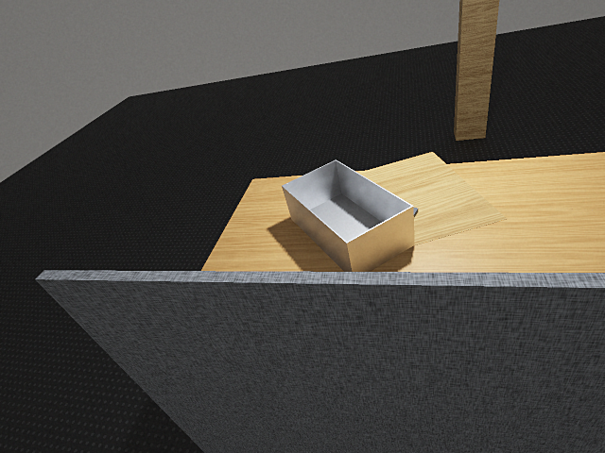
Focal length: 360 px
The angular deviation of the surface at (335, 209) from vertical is 90 deg.
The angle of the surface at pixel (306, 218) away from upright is 0 deg.
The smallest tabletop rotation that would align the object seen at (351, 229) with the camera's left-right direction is 61 deg.
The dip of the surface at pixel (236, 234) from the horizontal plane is 0 deg.
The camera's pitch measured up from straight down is 53 deg.
